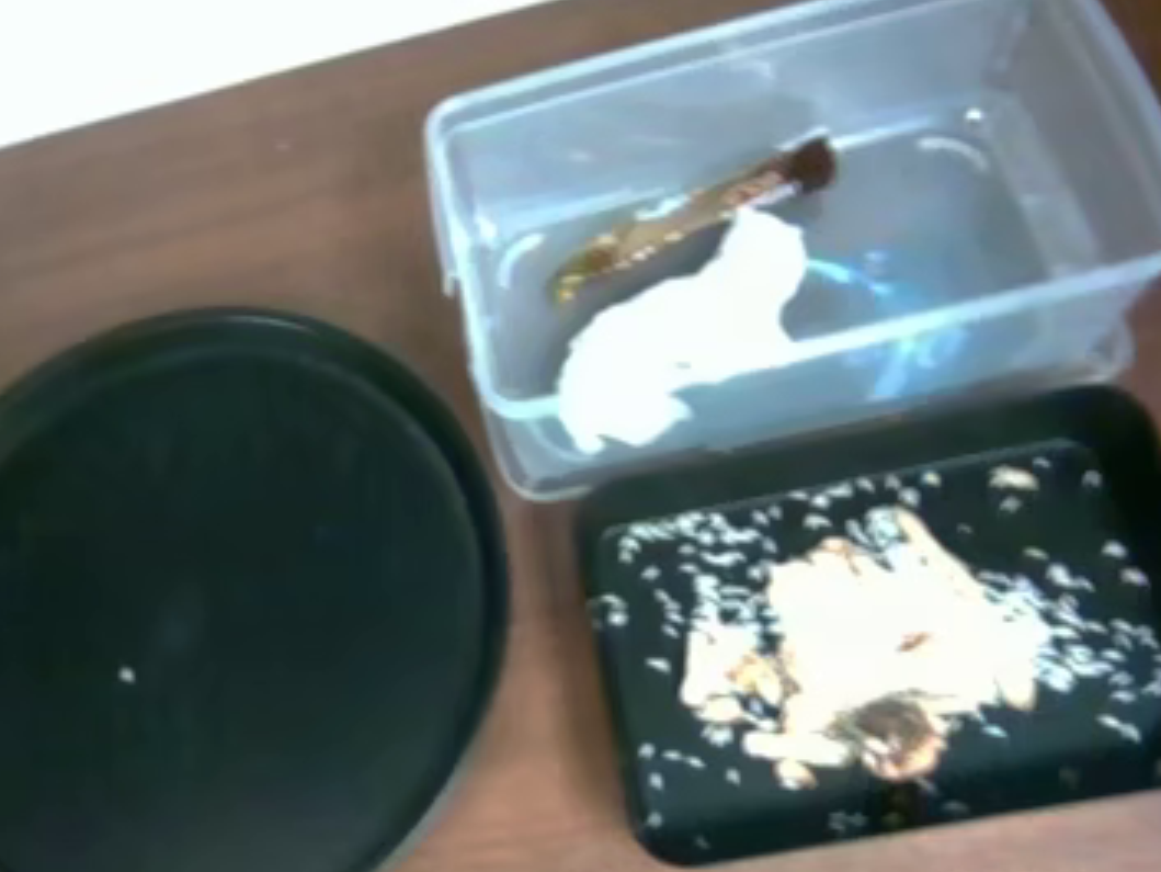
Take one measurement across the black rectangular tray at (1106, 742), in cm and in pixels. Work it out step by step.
True span ≈ 19.0 cm
Edges: (889, 421), (959, 817)
Span in the image = sqrt((959 - 889)^2 + (817 - 421)^2) = 402 px
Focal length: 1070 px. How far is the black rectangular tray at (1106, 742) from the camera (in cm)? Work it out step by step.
Depth = focal length * true span / span in the image = 1070 * 19.0 / 402 = 50.6 cm
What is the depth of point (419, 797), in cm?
51.8
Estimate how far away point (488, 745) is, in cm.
52.8
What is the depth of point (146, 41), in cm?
67.2
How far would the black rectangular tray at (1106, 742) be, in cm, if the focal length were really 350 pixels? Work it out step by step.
Depth = focal length * true span / span in the image = 350 * 19.0 / 402 = 16.5 cm
